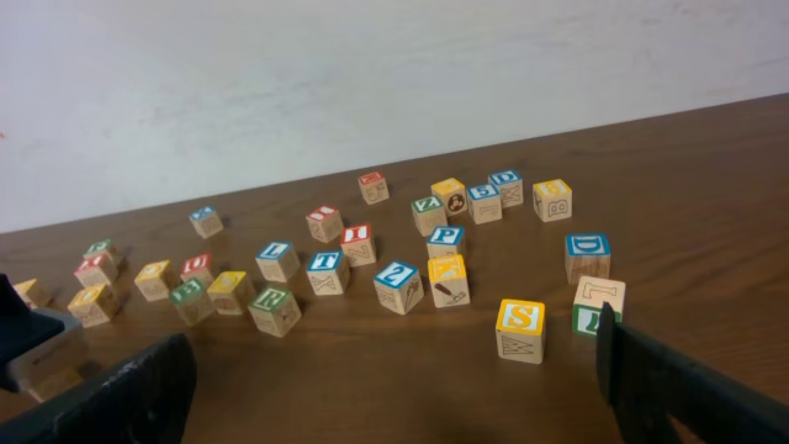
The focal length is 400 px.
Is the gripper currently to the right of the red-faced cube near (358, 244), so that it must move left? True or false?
true
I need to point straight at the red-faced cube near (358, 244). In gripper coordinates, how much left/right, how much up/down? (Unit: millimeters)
35 mm to the left and 118 mm down
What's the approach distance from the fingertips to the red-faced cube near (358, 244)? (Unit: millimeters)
284 mm
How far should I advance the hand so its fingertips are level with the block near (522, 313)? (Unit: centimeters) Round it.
15 cm
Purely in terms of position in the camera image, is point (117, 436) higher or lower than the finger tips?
lower
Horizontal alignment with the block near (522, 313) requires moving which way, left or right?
right
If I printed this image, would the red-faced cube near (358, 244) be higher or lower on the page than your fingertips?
higher
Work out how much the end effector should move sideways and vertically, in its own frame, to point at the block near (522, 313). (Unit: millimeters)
90 mm to the right and 103 mm down
